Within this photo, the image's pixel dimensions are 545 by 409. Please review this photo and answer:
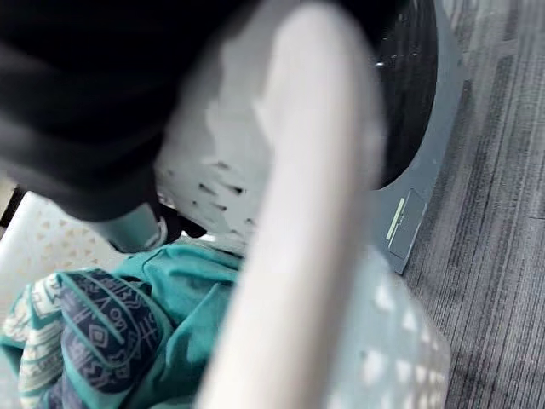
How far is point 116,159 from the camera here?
0.198 ft

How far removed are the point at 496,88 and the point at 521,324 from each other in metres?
0.473

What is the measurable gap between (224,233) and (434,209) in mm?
560

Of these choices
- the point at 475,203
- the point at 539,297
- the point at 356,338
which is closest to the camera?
the point at 356,338

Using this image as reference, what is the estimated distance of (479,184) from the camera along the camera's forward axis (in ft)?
1.654

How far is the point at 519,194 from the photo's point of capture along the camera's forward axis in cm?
45.9

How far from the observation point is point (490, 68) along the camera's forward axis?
58.1cm

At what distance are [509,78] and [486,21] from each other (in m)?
0.196

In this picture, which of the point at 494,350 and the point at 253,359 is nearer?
the point at 253,359

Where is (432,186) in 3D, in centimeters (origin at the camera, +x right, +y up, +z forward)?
(34.3, 7.1, 55.3)

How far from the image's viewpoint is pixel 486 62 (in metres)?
0.589

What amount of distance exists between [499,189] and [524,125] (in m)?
0.138

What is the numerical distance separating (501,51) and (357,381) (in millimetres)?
802

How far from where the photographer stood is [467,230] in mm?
487

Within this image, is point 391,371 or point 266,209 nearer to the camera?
point 266,209

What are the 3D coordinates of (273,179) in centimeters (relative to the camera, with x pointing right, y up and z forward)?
(0.2, 1.0, 6.4)

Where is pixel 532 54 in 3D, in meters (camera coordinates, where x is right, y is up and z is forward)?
(0.547, 0.341, 0.533)

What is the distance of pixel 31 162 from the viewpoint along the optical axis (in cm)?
5.2

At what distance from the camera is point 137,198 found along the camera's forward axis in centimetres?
7.2

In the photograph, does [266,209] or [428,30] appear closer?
[266,209]

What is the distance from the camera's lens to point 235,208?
0.087 m

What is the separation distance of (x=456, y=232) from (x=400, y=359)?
18.84 inches

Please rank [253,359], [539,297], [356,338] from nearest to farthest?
[253,359]
[356,338]
[539,297]
